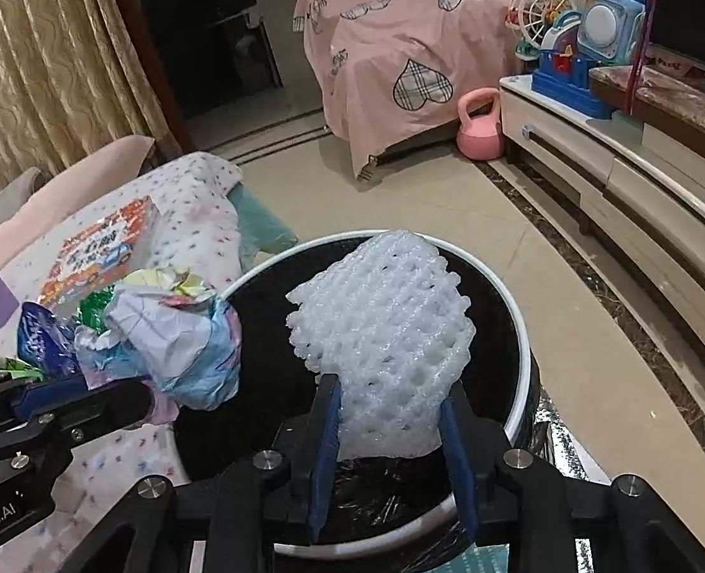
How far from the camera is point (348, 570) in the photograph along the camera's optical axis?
12.5 centimetres

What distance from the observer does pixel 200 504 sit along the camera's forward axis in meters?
0.070

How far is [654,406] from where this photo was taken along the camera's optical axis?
1.766 ft

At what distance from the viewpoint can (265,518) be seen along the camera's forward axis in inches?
2.53

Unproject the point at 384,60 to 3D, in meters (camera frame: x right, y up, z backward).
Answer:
(0.093, 0.742, -1.124)

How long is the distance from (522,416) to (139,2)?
258.0 cm

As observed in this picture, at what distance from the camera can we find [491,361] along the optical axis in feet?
0.628

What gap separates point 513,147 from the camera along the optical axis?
1.216 metres

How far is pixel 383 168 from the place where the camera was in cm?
142.5

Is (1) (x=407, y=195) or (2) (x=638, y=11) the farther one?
(1) (x=407, y=195)

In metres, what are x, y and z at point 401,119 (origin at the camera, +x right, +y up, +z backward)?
(0.161, 0.571, -1.243)

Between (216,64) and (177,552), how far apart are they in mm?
3740

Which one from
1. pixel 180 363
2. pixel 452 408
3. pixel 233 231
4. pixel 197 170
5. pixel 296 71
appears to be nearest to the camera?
pixel 452 408

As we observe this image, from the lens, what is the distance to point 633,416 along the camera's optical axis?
1.786 ft

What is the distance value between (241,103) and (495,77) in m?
2.548

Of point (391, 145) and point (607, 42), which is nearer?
point (607, 42)

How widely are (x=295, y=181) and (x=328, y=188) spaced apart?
0.649ft

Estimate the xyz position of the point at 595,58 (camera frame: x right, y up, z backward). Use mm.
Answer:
(612, 591, -728)

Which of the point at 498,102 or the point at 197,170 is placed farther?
the point at 498,102

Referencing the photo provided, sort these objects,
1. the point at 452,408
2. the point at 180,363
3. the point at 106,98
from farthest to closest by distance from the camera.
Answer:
the point at 106,98, the point at 180,363, the point at 452,408

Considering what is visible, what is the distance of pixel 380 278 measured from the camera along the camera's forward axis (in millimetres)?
136

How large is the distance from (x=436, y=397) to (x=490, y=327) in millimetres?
102

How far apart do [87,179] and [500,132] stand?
170.9cm
